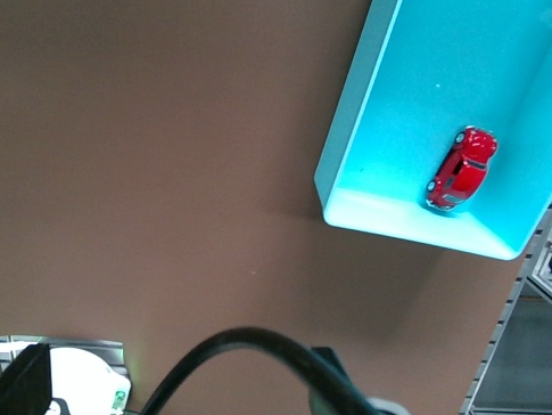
The true length of the red beetle toy near column 460, row 167, not its pixel size, is 10.1 cm.
In this image, the depth of the red beetle toy near column 460, row 167 is roughly 49.5 cm.
